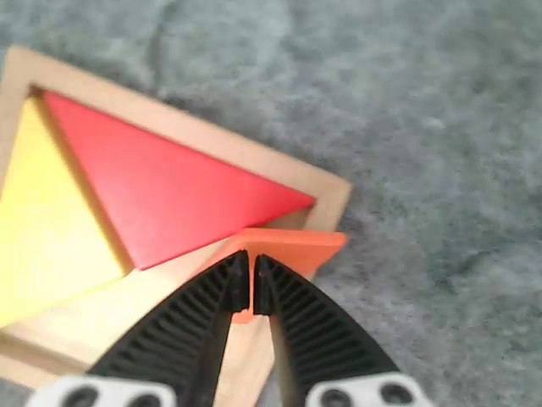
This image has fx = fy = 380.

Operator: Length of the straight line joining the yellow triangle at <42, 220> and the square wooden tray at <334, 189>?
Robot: 0.103 meters.
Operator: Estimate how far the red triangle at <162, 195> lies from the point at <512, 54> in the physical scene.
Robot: 0.129 meters.
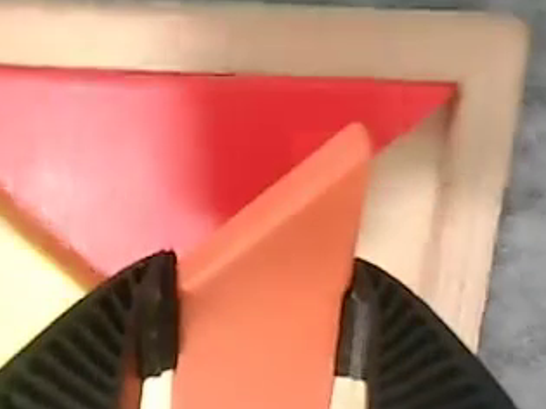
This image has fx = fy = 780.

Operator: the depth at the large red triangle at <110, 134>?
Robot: 0.132 meters.
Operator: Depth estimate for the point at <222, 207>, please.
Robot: 0.138 meters.
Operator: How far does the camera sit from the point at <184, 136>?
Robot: 0.132 meters.
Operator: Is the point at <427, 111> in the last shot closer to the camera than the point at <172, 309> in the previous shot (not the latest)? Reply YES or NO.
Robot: NO.
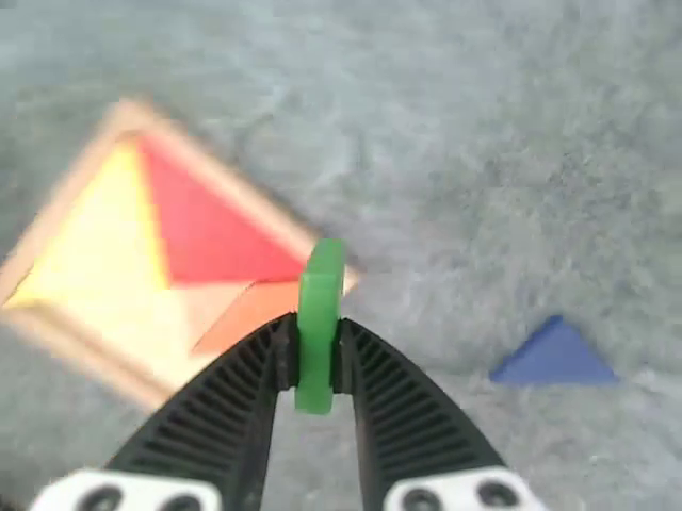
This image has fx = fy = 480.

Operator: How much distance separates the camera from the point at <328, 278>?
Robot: 0.123 meters.
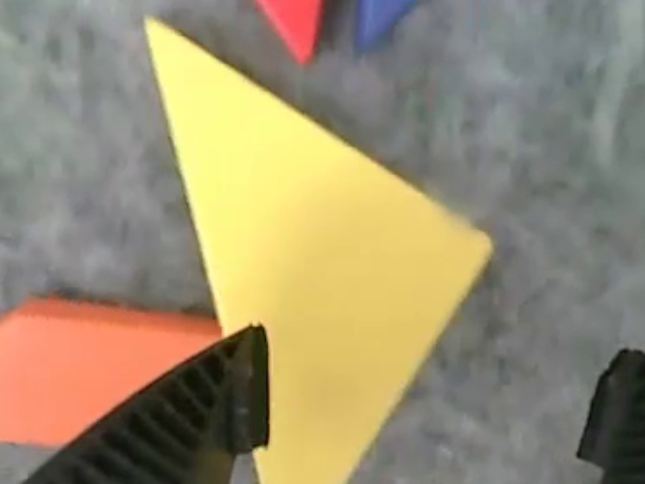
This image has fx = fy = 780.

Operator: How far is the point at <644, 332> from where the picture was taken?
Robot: 0.161 meters.
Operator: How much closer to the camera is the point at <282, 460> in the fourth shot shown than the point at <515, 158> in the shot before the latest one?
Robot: 0.074 meters.
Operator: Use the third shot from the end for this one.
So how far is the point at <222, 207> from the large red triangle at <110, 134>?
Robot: 0.023 meters.
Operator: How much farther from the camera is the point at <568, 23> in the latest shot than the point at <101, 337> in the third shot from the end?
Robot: 0.033 meters.
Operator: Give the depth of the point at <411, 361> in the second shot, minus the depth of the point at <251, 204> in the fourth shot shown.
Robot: -0.025 meters.
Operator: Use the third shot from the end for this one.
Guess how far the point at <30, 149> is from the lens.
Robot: 0.134 meters.
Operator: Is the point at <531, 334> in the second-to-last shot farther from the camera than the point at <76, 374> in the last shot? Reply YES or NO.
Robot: YES.
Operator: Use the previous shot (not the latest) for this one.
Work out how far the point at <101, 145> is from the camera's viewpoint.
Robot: 0.197 meters.
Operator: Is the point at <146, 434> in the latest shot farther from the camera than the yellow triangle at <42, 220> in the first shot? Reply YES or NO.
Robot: NO.
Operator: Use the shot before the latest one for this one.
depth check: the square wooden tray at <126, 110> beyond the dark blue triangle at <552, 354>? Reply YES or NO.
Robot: NO.
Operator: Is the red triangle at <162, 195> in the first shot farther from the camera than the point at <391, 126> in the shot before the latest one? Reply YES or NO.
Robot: NO.
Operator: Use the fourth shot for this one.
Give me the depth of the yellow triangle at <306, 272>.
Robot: 0.133 meters.
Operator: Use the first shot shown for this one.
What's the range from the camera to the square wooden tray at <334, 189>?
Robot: 0.132 meters.
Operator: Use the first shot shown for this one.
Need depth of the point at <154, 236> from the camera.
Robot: 0.136 meters.
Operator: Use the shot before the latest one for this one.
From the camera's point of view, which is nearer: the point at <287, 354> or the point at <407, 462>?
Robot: The point at <407, 462>.
